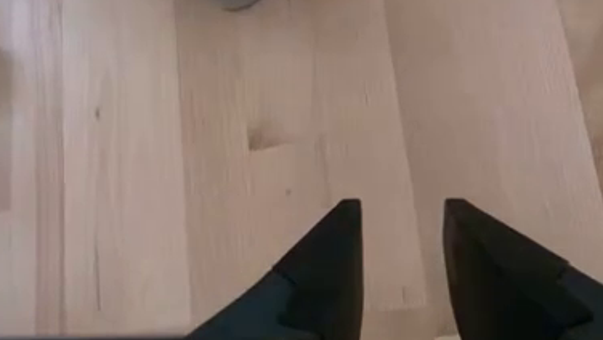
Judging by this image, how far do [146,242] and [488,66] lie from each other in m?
0.232

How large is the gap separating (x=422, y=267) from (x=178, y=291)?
0.150 metres

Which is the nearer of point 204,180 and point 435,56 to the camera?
point 435,56

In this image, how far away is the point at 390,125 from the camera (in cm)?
28.5

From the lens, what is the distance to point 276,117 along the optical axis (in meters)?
0.315

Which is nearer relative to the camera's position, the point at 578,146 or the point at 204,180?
the point at 578,146

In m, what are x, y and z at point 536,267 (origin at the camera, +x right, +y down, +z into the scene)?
(0.033, 0.014, 0.070)

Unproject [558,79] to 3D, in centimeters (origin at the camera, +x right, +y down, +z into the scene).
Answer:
(13.2, -4.6, 25.1)

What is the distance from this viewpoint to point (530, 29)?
260 millimetres

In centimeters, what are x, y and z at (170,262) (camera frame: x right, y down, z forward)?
(-7.8, 5.6, 33.2)

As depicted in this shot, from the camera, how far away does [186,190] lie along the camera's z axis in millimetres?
334

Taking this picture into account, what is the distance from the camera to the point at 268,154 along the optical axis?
31.4 centimetres

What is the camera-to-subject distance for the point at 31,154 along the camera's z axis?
39.4 centimetres

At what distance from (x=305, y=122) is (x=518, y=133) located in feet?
0.396

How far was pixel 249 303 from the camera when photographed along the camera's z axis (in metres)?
0.065

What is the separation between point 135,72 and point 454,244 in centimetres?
31.2

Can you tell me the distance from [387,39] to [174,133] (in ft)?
0.490

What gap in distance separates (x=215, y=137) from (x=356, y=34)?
10.8cm

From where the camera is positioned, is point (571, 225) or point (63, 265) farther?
point (63, 265)

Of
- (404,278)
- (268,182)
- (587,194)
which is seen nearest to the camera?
(587,194)

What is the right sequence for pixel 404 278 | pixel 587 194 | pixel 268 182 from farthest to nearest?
1. pixel 268 182
2. pixel 404 278
3. pixel 587 194

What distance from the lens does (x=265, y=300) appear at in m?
0.065

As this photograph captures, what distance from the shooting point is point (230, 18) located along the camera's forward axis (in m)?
0.339
